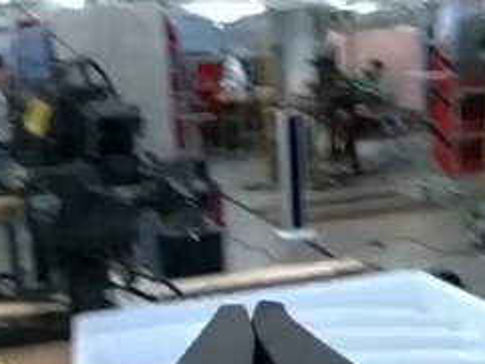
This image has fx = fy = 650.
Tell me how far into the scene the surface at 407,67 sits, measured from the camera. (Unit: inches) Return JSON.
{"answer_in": 212.0}
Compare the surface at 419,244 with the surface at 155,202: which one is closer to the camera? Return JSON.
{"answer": "surface at 155,202"}
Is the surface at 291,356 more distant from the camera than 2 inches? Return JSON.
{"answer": true}
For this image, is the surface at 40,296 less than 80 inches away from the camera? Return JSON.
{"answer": true}
